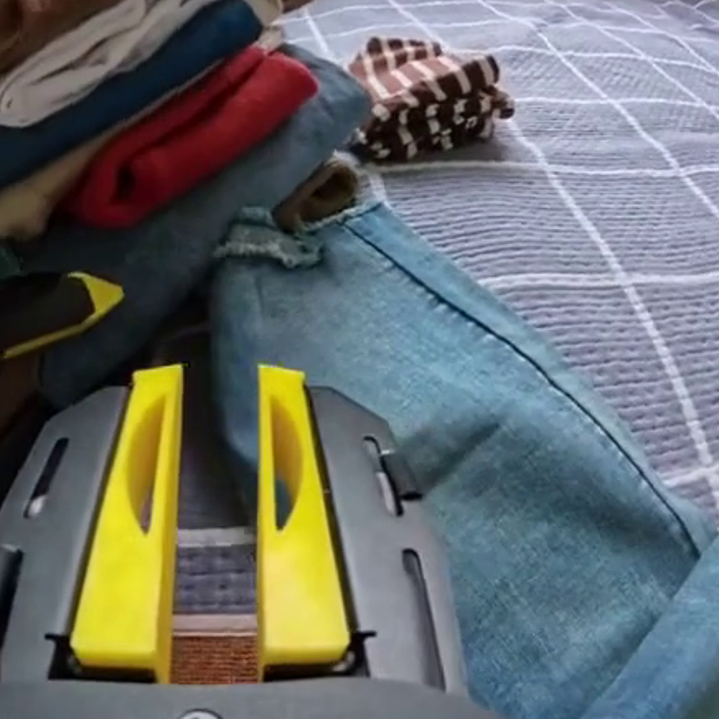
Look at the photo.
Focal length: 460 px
What is the distance between the camera and the spot at pixel (22, 149) (inches)? A rough figure will do. Leave out the unit.
Answer: 8
the depth at the spot at pixel (578, 528) (inches)? A rough figure will do. Leave out the unit.
Answer: 10
Is the spot at pixel (202, 650) nearer to the camera than the spot at pixel (46, 108), or the other way round?
Answer: spot at pixel (46, 108)
Estimate the camera's range to the spot at pixel (548, 167). Use inches. A rough figure will do. Leave out the unit.
Answer: 20
Not the pixel distance, the real one: how far is the spot at pixel (22, 149) from the spot at pixel (548, 167) (inches)? A rough figure will do. Leave out the unit.
Answer: 21
distance from the spot at pixel (210, 342) to the spot at pixel (46, 108) (inches)? A rough figure will do. Leave out the unit.
Answer: 8
